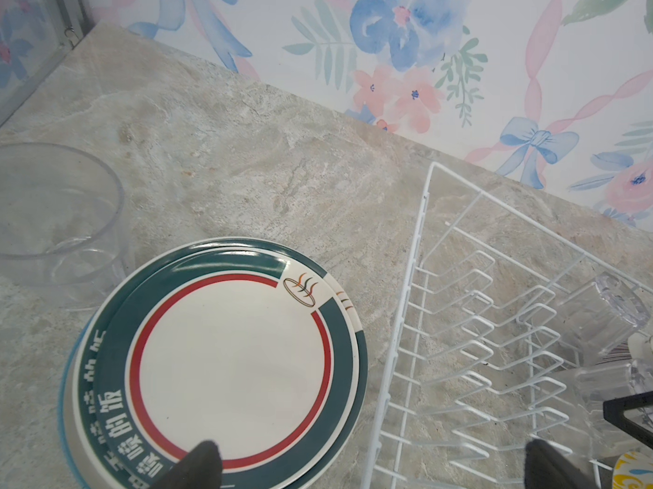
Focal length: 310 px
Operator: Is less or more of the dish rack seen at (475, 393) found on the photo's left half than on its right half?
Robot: Less
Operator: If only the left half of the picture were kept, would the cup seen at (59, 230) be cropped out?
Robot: No
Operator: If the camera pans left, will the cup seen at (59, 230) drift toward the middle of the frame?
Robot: Yes
